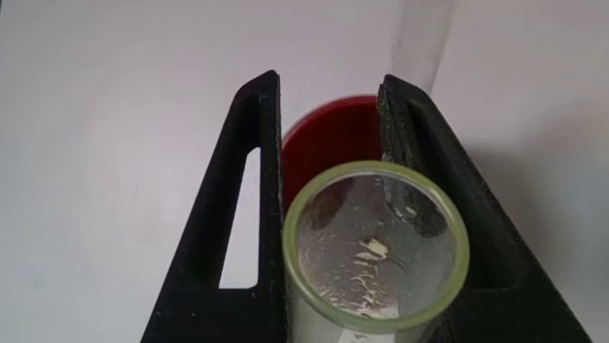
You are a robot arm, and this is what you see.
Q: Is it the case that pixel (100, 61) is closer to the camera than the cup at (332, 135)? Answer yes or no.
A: no
